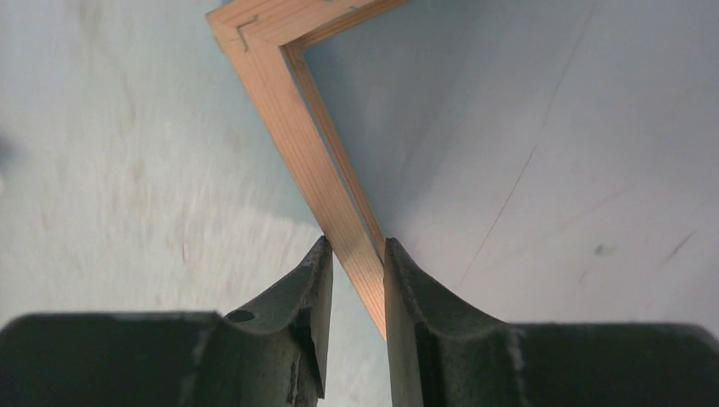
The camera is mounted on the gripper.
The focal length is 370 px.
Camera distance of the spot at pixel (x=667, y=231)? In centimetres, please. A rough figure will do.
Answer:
about 19 centimeters
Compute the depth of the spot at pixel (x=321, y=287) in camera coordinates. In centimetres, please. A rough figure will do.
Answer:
about 10 centimeters
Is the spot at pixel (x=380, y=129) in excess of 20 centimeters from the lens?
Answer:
nope
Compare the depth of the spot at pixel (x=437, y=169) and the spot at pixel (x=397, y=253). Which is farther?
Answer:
the spot at pixel (x=437, y=169)
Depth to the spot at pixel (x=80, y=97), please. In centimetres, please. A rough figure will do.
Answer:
about 12 centimeters
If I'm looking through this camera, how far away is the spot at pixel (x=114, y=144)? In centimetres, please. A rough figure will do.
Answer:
about 13 centimeters
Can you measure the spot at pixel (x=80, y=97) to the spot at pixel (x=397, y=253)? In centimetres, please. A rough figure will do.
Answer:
about 12 centimeters
